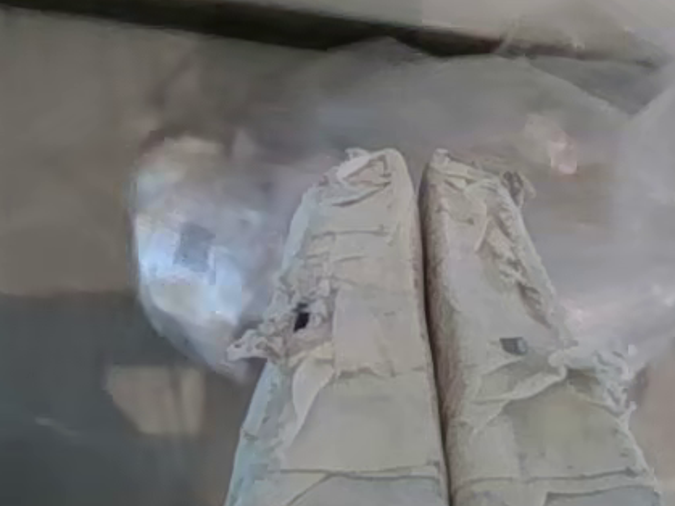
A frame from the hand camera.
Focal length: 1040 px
The estimated depth of the point at column 630, row 171 from the camera is 52.5 cm.
The point at column 629, row 237 sits 46.1 cm from the camera.
The distance from the point at column 543, row 89 to the point at column 629, row 237 is 14.2 cm.
The distance separating the point at column 627, row 276 and the point at column 356, row 37 is roughly 32.8 cm.
The depth of the point at column 543, row 89 is 57.5 cm.
The distance from the camera to the point at column 140, row 326 is 69.4 cm.
Between the point at column 360, row 132 and the point at column 630, row 171, the distance is 17.8 cm.
The camera sees the point at column 356, row 37 at a depth of 70.9 cm.
